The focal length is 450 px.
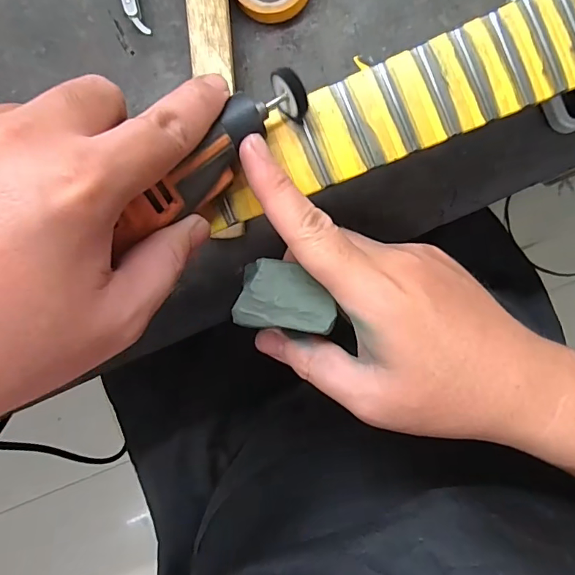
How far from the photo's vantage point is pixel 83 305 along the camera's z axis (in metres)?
0.153

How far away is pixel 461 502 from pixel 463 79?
0.214 m

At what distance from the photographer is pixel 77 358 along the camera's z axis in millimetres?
162

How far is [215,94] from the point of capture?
19.7cm

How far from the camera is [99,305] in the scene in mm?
158

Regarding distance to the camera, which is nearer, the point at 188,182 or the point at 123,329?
the point at 123,329

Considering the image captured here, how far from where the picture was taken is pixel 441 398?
0.209 metres

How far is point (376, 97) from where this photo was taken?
0.752 feet

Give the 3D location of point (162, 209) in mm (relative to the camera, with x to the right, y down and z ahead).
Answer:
(-55, -35, 200)

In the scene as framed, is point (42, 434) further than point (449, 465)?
Yes

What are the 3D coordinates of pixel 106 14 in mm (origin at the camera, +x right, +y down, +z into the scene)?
(-123, -186, 306)

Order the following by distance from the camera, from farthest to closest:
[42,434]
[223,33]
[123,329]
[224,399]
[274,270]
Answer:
1. [42,434]
2. [224,399]
3. [223,33]
4. [274,270]
5. [123,329]

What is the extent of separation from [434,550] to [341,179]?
183mm

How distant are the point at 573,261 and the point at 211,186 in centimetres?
107.0

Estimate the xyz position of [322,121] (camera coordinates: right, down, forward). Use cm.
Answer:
(1.9, -8.6, 23.1)

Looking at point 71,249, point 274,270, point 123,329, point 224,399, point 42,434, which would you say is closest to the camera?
point 71,249

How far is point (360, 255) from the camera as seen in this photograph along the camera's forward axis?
0.687 ft

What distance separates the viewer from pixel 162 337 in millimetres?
311

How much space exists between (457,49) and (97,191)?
191 millimetres

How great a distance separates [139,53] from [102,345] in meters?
0.227

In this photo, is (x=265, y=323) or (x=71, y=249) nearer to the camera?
(x=71, y=249)

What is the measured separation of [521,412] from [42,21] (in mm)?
381

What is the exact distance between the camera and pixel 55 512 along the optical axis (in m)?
1.171
